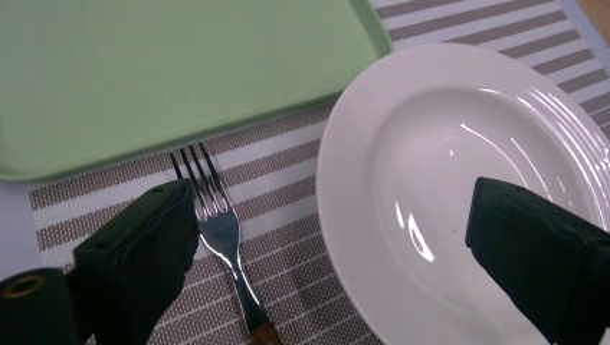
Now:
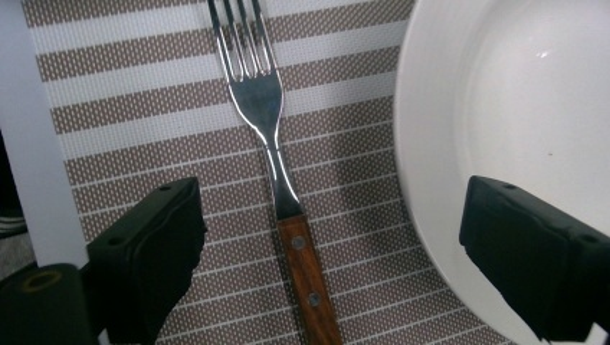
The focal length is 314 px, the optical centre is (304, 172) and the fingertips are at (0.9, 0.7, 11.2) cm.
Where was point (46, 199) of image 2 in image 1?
out of view
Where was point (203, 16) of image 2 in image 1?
[172, 178]
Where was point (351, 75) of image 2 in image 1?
[290, 200]
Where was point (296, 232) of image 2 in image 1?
[266, 339]
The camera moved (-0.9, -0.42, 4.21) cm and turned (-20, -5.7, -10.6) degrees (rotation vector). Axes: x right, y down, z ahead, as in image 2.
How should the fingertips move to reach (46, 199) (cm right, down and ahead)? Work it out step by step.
In image 1: out of view, so can't triangulate
Estimated depth ≈ 13.6 cm
Right of the camera = (x − centre x) × depth ÷ focal length = (46 − 304) × 13.6 ÷ 314 = -11.2 cm
Down from the camera = (y − centre y) × depth ÷ focal length = (199 − 172) × 13.6 ÷ 314 = 1.2 cm
Offset = (right, down, depth) − fingertips = (-11.2, 1.2, 13.6) − (0.9, 0.7, 11.2) = (-12.1, 0.5, 2.4) cm
Would closing now pinch that exact spot? no
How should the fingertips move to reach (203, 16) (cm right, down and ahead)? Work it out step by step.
In image 1: (172, 178)
Lens distortion: small
Without the rotation = (172, 178) rotated by (20, 5.7, 10.6) degrees = (211, 44)
Parallax in y = 44 − 16 = 28 px
Pixels from centre = 44 − 172 = -128 px
Depth = (focal length × move down − pixels from centre × move ahead) ÷ parallax = (314 × (-0.42) − (-128) × 4.21) ÷ 28 = (-131.88 − (-538.88)) ÷ 28 = 407 ÷ 28 = 14.5 cm
Right of the camera = (x − centre x) × depth ÷ focal length = (203 − 304) × 14.5 ÷ 314 = -4.7 cm
Down from the camera = (y − centre y) × depth ÷ focal length = (16 − 172) × 14.5 ÷ 314 = -7.2 cm
Offset = (right, down, depth) − fingertips = (-4.7, -7.2, 14.5) − (0.9, 0.7, 11.2) = (-5.6, -7.9, 3.3) cm
Would closing now pinch that exact spot? no
